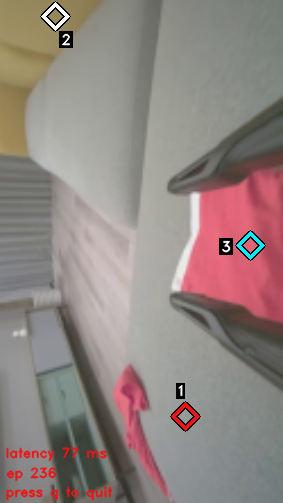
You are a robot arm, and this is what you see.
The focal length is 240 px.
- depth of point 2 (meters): 0.79
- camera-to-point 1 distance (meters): 0.36
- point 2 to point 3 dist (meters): 1.06
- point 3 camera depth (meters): 0.18
